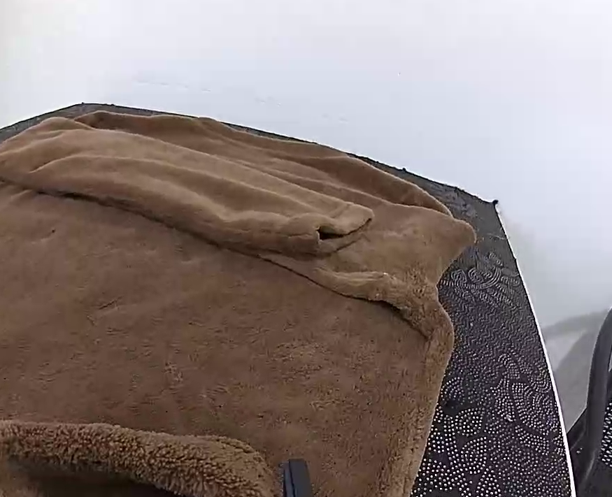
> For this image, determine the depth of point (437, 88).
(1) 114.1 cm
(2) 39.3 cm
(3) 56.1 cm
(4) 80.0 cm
3
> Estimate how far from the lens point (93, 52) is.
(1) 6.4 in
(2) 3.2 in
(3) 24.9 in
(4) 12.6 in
3
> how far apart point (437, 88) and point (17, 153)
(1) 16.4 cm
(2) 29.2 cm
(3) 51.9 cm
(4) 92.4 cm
3
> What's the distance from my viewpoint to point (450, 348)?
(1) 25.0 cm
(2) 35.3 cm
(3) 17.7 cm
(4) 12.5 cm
1
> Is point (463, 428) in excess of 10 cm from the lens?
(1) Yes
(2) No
1
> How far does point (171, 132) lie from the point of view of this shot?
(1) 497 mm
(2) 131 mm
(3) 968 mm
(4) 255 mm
1
